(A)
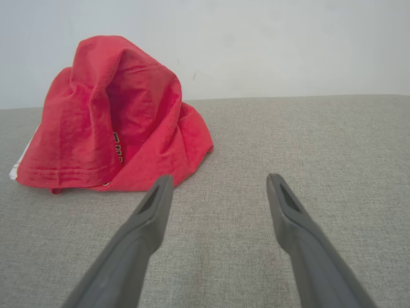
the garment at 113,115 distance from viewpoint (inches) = 9.1
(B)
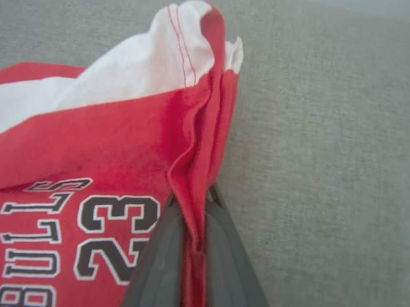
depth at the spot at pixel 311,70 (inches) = 5.0
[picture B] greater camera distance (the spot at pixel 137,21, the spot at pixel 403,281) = spot at pixel 137,21
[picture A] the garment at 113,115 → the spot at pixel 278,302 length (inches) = 8.3
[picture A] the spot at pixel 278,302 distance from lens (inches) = 5.6
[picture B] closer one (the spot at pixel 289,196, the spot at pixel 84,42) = spot at pixel 289,196
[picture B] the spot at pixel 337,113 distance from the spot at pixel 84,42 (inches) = 6.3
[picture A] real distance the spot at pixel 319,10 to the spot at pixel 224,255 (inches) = 20.7
